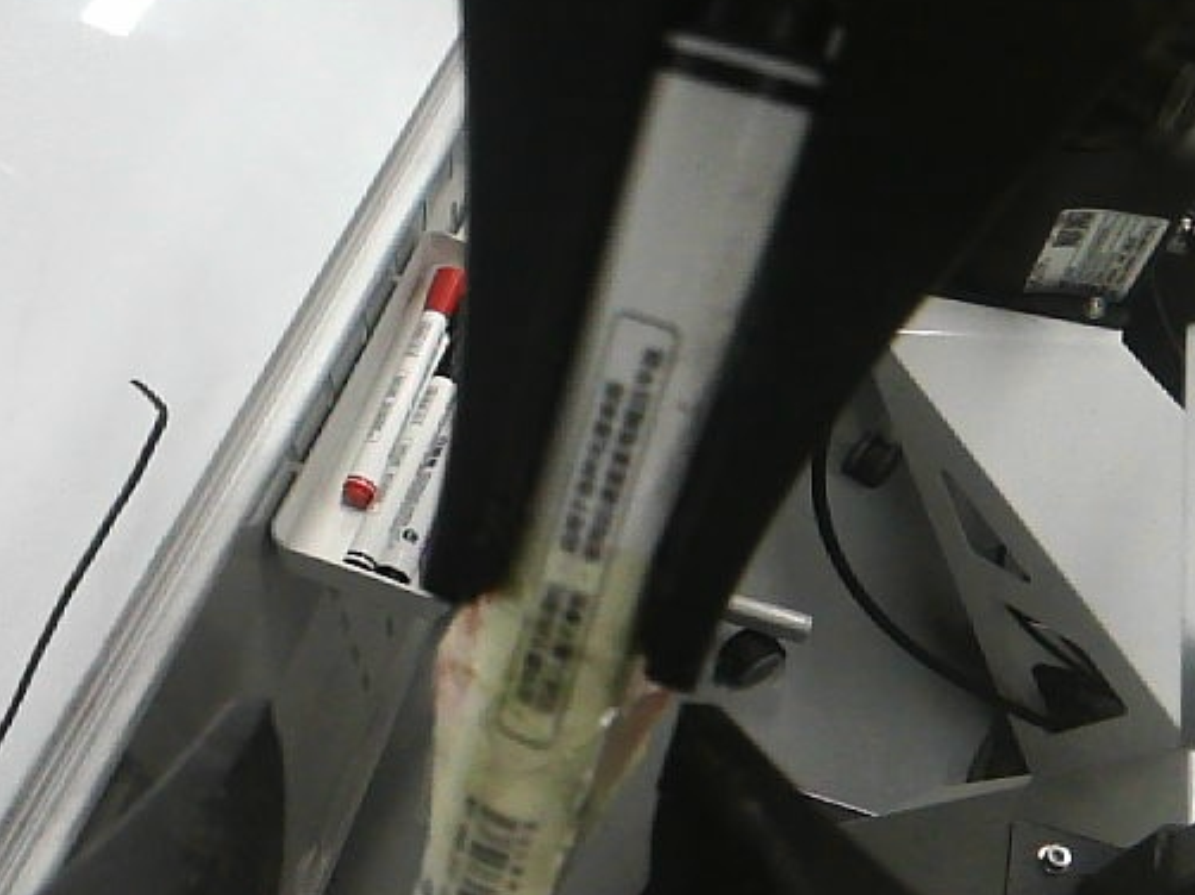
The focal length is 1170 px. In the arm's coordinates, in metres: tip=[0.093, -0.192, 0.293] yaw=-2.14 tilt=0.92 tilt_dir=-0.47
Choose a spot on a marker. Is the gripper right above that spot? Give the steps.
Marker: at (415, 439)
Going straight down, the gripper lands at: (472, 794)
Gap right in the image ≈ -0.059 m
Gap up in the image ≈ 0.264 m
Image right, in the arm's axes = (cos(yaw), sin(yaw)) = (cos(-2.14), sin(-2.14)) = (-0.539, -0.842)
Image up, in the arm's axes = (-sin(yaw), cos(yaw)) = (0.842, -0.539)
Move = gap right · image right + gap up · image up = -0.059 · (-0.539, -0.842) + 0.264 · (0.842, -0.539) = (0.254, -0.093) m
New position = tip + move = (0.093, -0.192) + (0.254, -0.093) = (0.347, -0.285) m
Length of the move = √(0.254² + (-0.093)²) = 0.270 m
Lined up (within 0.02 m)? 0.270 ≥ 0.02, so no
